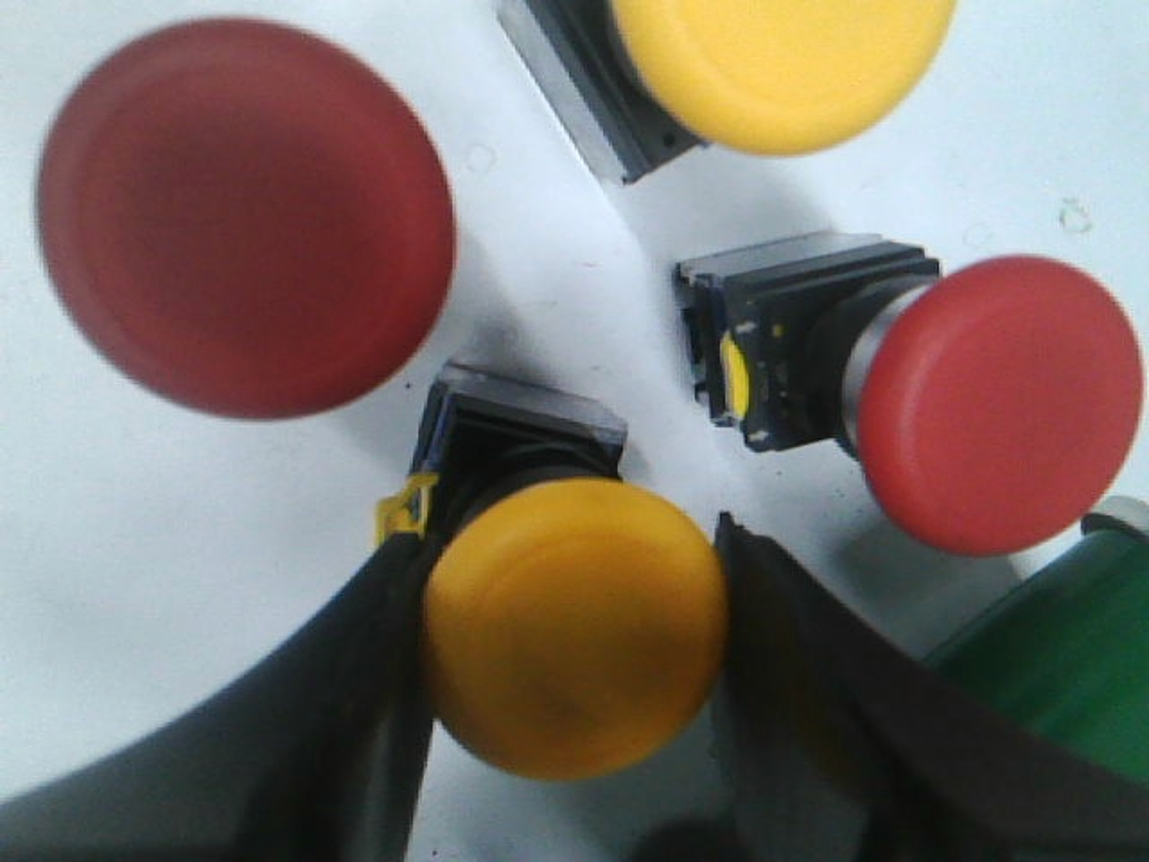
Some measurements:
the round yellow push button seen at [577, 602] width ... 3.7 centimetres.
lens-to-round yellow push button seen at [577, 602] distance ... 10.3 centimetres.
